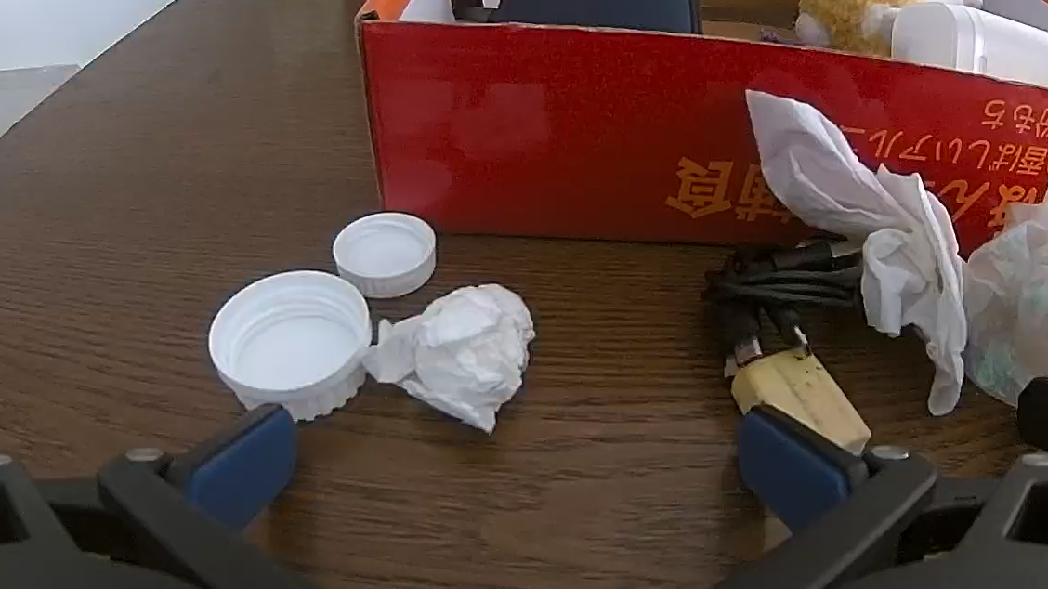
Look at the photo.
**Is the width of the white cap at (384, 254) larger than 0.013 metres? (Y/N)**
Y.

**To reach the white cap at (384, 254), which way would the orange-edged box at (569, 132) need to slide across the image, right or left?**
Left.

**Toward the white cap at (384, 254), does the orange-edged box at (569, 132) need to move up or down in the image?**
Down.

